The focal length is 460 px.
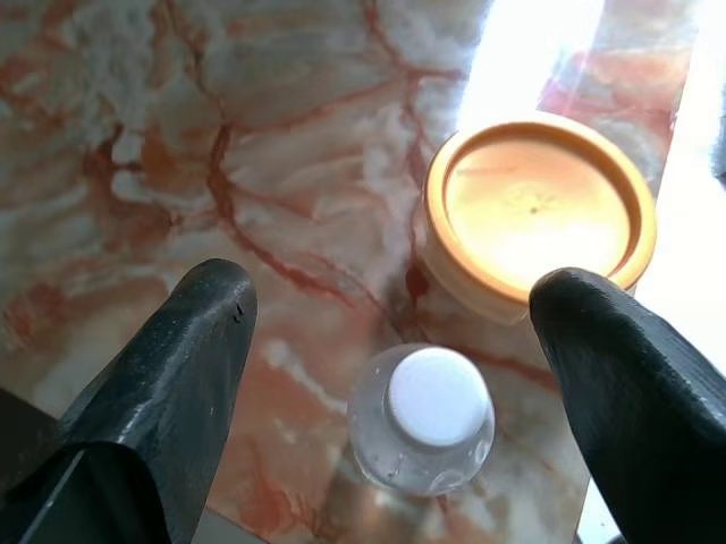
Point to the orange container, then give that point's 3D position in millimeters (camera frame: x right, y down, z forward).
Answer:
[539, 210], at (98, -33, 262)

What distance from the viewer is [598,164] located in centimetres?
27.0

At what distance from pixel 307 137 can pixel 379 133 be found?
54mm

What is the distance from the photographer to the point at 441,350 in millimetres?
143

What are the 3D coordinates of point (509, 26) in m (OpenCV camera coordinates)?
(0.125, -0.214, 0.402)

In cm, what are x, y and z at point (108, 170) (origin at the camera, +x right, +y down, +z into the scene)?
(-18.7, -7.1, 32.9)

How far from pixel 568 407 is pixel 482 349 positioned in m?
0.19

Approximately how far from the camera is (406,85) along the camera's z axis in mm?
369

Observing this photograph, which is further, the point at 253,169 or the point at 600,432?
the point at 253,169

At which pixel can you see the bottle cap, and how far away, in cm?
(437, 398), 13.5 cm

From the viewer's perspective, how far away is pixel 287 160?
1.100 ft

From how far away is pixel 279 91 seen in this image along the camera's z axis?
36.4 cm

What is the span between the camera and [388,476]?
0.531ft

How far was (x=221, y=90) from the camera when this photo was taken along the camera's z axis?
1.190ft

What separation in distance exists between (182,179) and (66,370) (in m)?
0.14

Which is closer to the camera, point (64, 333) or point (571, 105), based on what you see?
point (64, 333)

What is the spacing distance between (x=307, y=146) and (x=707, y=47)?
1.180 ft

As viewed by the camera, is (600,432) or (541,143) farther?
(541,143)

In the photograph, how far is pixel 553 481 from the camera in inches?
9.76
